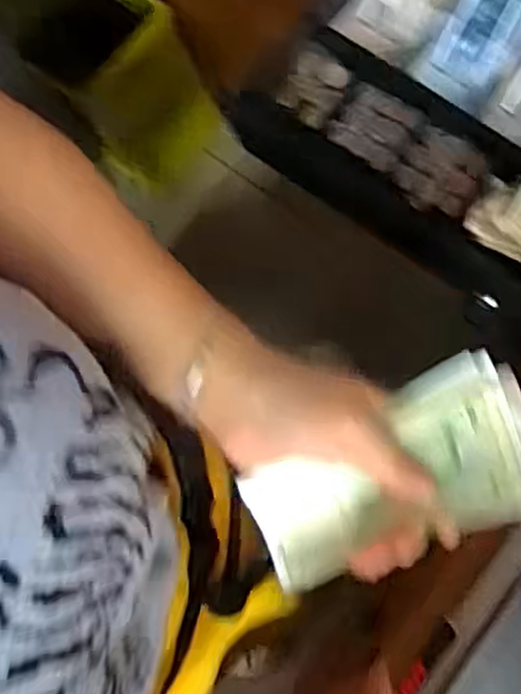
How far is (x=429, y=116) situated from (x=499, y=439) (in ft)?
0.991

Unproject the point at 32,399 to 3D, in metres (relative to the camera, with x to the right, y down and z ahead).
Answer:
(-0.077, 0.017, 0.279)

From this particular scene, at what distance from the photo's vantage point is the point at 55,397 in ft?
0.946

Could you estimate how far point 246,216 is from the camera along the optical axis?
161.9 centimetres

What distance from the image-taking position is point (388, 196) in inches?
21.20

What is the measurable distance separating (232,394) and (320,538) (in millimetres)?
89

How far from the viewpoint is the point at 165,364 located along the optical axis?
1.242 feet

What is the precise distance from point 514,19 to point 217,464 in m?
0.427

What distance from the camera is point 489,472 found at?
0.354 m

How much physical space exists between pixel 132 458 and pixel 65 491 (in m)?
0.048

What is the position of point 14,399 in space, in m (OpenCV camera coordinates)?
(-0.081, 0.017, 0.275)

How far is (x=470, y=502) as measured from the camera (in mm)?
353

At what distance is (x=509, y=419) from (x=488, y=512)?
1.92 inches

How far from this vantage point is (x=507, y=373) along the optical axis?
1.181 ft

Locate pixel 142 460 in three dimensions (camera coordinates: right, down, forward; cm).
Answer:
(-4.8, 4.9, 34.0)

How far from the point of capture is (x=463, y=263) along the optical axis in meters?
0.526

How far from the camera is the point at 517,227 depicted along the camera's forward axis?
52.9 cm
